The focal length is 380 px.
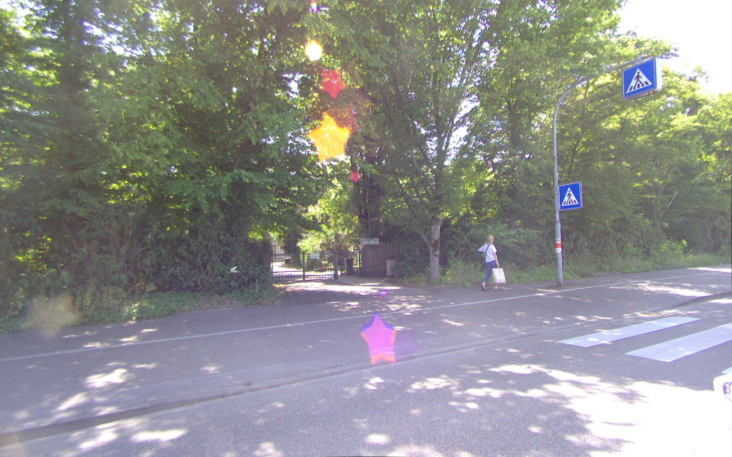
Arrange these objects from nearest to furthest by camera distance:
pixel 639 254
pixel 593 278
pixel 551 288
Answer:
pixel 551 288 < pixel 593 278 < pixel 639 254

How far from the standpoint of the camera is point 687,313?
774 centimetres

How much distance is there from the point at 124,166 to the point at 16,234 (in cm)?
264

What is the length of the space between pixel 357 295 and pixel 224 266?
3424 mm

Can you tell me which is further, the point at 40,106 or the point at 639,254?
the point at 639,254

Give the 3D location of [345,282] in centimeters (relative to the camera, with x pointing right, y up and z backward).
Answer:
(-84, -176, -1335)

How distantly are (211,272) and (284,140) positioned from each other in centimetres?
351

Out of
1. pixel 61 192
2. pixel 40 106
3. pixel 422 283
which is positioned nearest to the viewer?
pixel 40 106

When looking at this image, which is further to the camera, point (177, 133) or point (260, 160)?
point (260, 160)

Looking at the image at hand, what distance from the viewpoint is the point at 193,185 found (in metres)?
8.25

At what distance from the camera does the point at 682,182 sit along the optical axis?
22.9 metres

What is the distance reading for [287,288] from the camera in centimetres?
1169

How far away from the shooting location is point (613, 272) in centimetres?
1478

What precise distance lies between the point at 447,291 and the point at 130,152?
8.24 meters

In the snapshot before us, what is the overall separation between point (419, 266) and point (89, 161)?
34.3ft

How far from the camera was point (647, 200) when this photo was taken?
2206 cm

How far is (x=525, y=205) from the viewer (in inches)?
581

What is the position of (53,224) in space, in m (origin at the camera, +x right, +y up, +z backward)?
(-7.25, 0.14, -8.65)

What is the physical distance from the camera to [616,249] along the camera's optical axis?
18170mm

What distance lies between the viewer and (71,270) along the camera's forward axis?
859 centimetres

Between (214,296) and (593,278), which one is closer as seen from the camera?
(214,296)

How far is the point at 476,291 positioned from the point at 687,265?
46.6 feet

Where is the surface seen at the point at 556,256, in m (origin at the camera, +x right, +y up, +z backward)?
(8.74, -1.12, -17.53)
